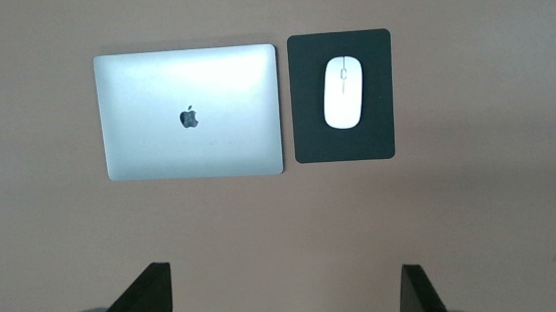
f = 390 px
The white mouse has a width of 6 cm.
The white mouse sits 61 cm from the camera.
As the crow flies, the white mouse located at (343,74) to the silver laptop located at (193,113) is 25 cm.
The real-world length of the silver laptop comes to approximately 31 cm.
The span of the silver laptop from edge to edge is 21 cm.
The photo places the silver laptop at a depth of 64 cm.
